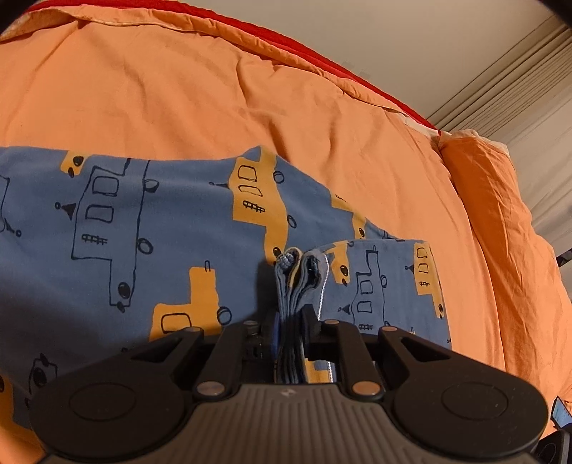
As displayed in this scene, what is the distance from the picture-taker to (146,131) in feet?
0.520

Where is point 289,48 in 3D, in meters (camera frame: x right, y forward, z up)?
(-0.003, 0.374, 0.356)

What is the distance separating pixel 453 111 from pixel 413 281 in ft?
7.930

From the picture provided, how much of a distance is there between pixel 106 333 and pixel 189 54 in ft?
0.936

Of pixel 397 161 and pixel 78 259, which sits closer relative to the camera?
pixel 78 259

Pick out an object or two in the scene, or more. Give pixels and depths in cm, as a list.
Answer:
- blue pants (149, 228): 13.2 cm
- orange bed cover (214, 89): 21.7 cm
- orange pillow (501, 221): 43.4 cm

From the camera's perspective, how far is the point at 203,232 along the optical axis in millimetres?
152

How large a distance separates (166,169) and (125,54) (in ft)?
0.560

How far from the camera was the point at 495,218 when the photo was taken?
447 mm

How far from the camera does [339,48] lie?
1218 mm

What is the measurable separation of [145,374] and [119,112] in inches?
7.34

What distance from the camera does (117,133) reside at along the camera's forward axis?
14.4 cm

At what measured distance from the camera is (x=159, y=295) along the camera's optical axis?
0.124 metres

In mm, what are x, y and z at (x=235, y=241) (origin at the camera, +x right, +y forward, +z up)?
(-34, 163, 5)

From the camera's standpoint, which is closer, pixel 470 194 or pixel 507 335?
pixel 507 335

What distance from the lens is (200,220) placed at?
0.496ft

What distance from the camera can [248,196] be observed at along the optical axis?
6.76 inches

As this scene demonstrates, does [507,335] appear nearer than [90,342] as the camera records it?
No
